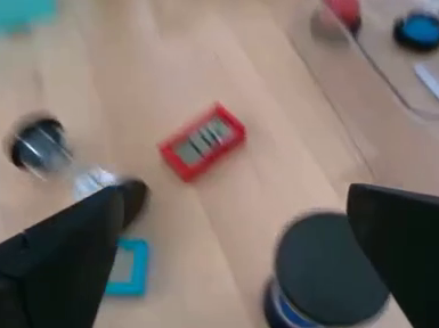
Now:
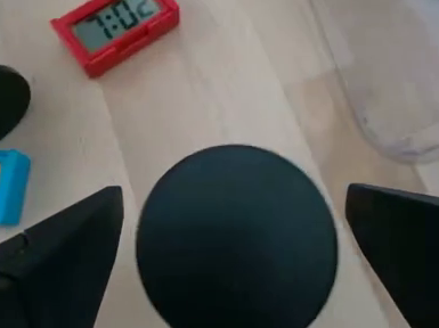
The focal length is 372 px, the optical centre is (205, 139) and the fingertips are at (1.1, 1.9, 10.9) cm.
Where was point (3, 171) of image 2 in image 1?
[137, 256]
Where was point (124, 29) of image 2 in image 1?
[209, 146]
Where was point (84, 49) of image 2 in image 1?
[184, 162]
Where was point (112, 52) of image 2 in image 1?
[203, 164]
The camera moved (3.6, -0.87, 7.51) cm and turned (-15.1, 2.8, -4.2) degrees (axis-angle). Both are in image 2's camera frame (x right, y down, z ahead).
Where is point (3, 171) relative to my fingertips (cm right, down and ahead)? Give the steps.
Match in image 1: (137, 256)
Lens distortion: small
With the camera's turn undone = (137, 256) rotated by (15.1, -2.8, 4.2) degrees = (117, 149)
Shift in x = 117 - 3 = 114 px
Pixels from centre = 117 - 205 = -88 px
Depth = (focal length * move right - pixels from centre * move ahead) / shift = (372 * 3.6 - (-88) * 7.51) / 114 = (1339.2 - (-660.88)) / 114 = 2000.08 / 114 = 17.5 cm
Right of the camera = (x - centre x) * depth / focal length = (3 - 205) * 17.5 / 372 = -9.5 cm
Down from the camera = (y - centre y) * depth / focal length = (171 - 139) * 17.5 / 372 = 1.5 cm
From the fingertips = (right, down, depth) - fingertips = (-9.5, 1.5, 17.5) - (1.1, 1.9, 10.9) = (-10.6, -0.4, 6.6) cm
Is that point where the fingertips would close? no
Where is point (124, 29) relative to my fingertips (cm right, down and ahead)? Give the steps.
Match in image 1: (209, 146)
Lens distortion: small
With the camera's turn undone = (209, 146) rotated by (15.1, -2.8, 4.2) degrees = (194, 46)
Shift in x = 194 - 124 = 70 px
Pixels from centre = 194 - 205 = -11 px
Depth = (focal length * move right - pixels from centre * move ahead) / shift = (372 * 3.6 - (-11) * 7.51) / 70 = (1339.2 - (-82.61)) / 70 = 1421.81 / 70 = 20.3 cm
Right of the camera = (x - centre x) * depth / focal length = (124 - 205) * 20.3 / 372 = -4.4 cm
Down from the camera = (y - centre y) * depth / focal length = (29 - 139) * 20.3 / 372 = -6.0 cm
From the fingertips = (right, down, depth) - fingertips = (-4.4, -6.0, 20.3) - (1.1, 1.9, 10.9) = (-5.5, -7.9, 9.4) cm
Is that point where the fingertips would close? no
